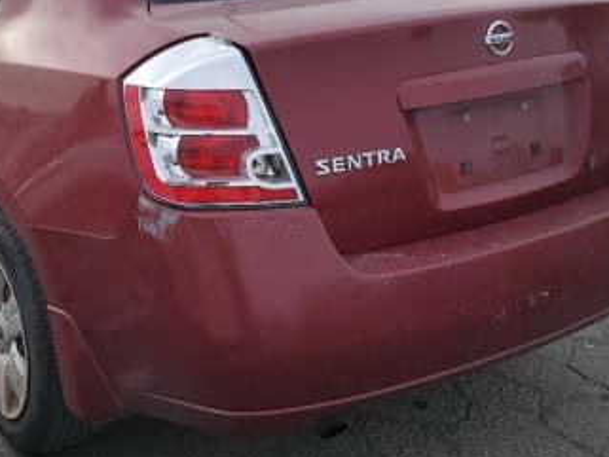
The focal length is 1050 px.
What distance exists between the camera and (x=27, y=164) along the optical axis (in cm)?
254

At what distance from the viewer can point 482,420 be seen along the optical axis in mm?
3236

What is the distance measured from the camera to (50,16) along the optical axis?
2.63 metres

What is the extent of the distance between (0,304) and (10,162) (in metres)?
0.48

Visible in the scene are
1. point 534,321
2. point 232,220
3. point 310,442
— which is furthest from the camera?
point 310,442

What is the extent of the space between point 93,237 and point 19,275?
392 millimetres

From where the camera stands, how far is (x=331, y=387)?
231cm

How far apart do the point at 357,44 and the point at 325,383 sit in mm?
752

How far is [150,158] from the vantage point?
223 centimetres

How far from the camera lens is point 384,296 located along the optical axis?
91.0 inches

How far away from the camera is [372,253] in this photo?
236 centimetres

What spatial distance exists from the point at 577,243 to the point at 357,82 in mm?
728

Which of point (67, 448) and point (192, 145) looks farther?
point (67, 448)

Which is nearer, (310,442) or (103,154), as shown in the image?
(103,154)

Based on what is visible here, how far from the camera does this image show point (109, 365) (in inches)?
96.7

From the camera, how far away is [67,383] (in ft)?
8.49

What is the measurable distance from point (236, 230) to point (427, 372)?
22.9 inches

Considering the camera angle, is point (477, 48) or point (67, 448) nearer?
point (477, 48)

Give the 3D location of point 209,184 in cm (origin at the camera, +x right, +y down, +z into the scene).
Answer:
(-20, -9, 221)

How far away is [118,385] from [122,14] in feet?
2.92

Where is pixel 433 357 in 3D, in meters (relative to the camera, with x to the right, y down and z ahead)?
(0.29, 0.29, 2.42)

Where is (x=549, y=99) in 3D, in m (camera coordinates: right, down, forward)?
(0.60, -0.32, 2.65)

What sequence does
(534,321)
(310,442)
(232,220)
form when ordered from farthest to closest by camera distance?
(310,442) → (534,321) → (232,220)
